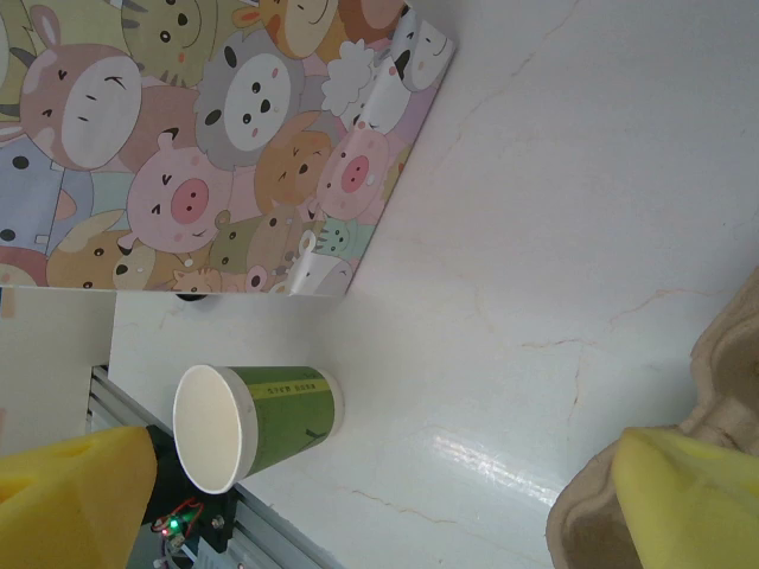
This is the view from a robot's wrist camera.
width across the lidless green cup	71 mm
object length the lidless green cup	124 mm
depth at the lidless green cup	298 mm
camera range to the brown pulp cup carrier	234 mm
